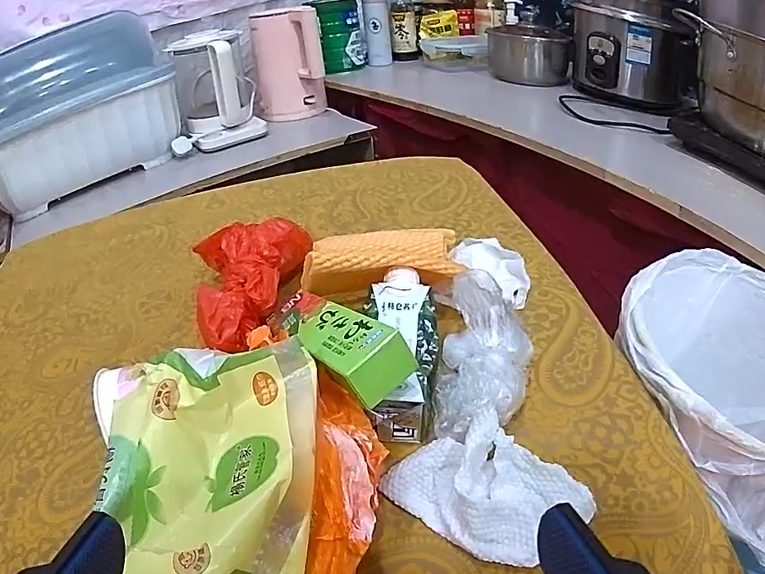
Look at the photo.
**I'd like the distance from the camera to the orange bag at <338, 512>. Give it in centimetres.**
23.0 cm

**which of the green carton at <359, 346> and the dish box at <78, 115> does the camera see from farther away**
the dish box

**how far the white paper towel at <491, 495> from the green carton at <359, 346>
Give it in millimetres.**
110 mm

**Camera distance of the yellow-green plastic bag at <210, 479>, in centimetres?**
25.1 cm

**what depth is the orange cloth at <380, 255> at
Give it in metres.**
0.367 m

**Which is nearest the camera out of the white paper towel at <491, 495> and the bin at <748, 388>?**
the white paper towel

